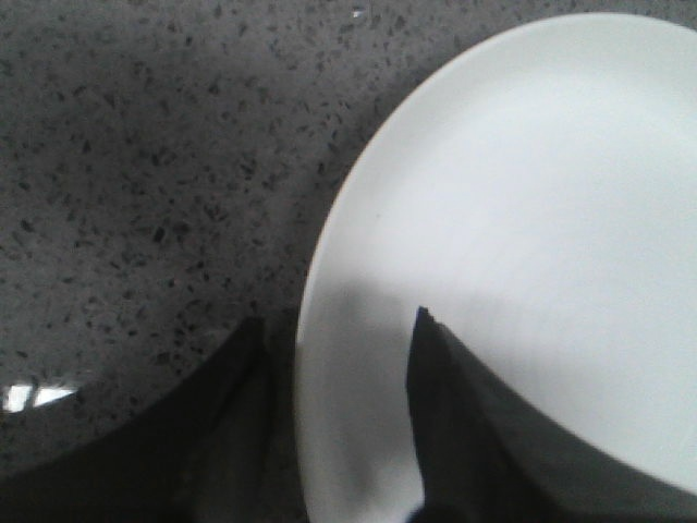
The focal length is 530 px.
Input: What's the length of the vector from pixel (x=247, y=451) to pixel (x=346, y=453), in centimeters? Roughly is fine.
Output: about 4 cm
Input: From the camera, how far is pixel (x=252, y=498), in centimeters? Roughly is fine.
Output: about 11 cm
Input: Camera distance of pixel (x=346, y=453), in centimeters? Roughly is fine.
Output: about 13 cm
Input: Tell me if pixel (x=168, y=190) is nearer to the camera than 20 cm. Return a boolean.
Output: true
Input: Depth to pixel (x=247, y=451), please. (Unit: centimeters) Roughly is fine.
Output: about 10 cm
Input: Distance of pixel (x=252, y=498) relative to pixel (x=46, y=280), in centimeters? Roughly is fine.
Output: about 7 cm
